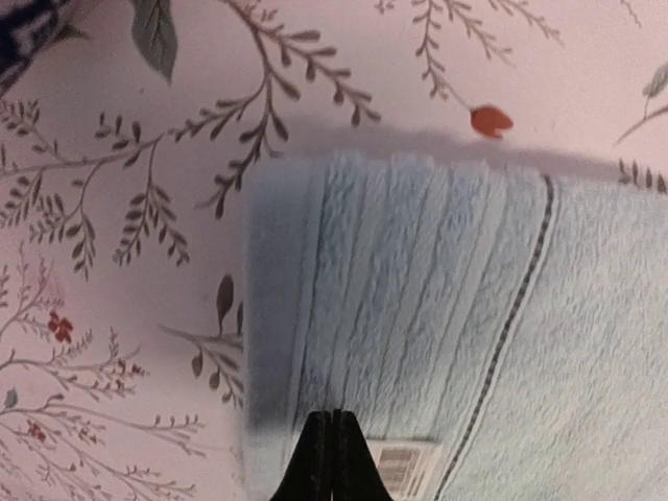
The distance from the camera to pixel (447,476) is 106 mm.
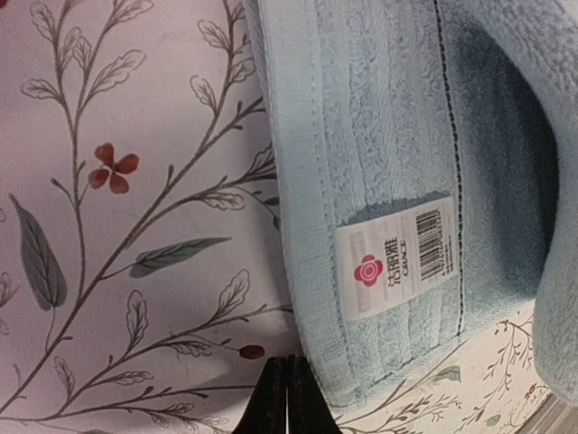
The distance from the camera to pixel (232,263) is 86 mm.
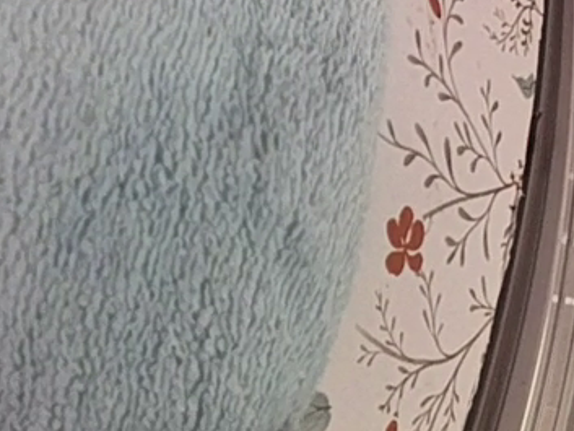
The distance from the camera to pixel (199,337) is 82 mm.
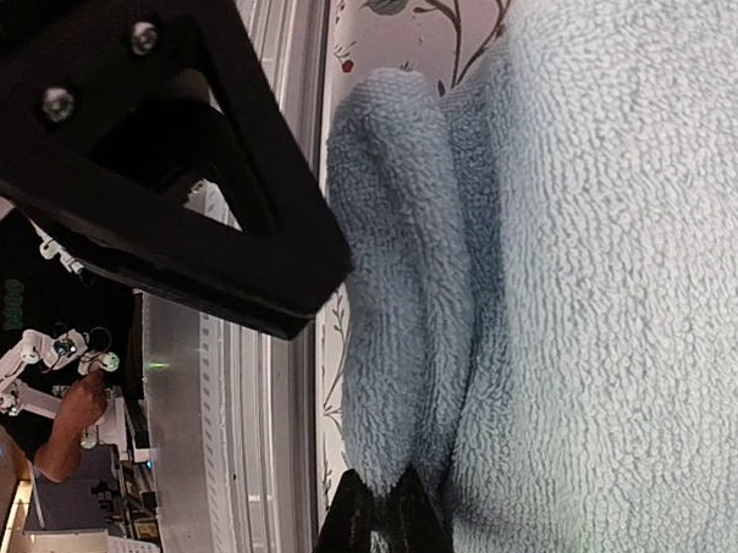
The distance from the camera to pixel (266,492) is 197 mm.
